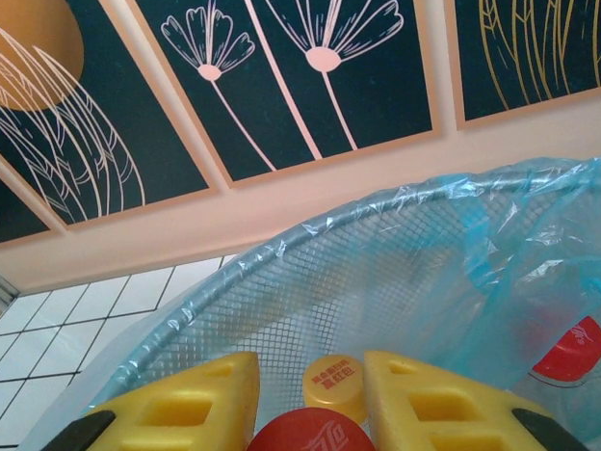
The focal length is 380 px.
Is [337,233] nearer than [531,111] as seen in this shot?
Yes

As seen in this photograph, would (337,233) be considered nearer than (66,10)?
Yes

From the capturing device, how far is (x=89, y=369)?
54.0cm

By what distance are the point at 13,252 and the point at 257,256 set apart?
2.735 ft

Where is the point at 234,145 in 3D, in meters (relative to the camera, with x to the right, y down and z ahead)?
(-0.097, -0.119, 0.565)

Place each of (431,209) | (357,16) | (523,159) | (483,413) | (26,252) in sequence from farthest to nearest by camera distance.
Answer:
(26,252) → (523,159) → (357,16) → (431,209) → (483,413)

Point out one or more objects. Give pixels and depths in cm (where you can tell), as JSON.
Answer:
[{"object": "red-capped bottle", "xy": [307, 441], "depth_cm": 6.8}, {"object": "yellow cap", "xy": [333, 382]}]

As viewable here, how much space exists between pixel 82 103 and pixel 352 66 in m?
0.384

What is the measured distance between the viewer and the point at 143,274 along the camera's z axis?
70.2 centimetres

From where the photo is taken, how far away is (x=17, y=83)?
53.4cm

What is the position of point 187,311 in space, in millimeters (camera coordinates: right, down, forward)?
(-45, 34, 151)

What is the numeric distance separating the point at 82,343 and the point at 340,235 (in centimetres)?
61.1

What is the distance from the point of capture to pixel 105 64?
1.657ft

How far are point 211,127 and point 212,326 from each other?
444 millimetres

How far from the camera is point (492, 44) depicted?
0.445 metres

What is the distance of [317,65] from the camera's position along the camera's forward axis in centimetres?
48.0

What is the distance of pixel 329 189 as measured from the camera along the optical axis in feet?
1.964

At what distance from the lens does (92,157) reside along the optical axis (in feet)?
1.981
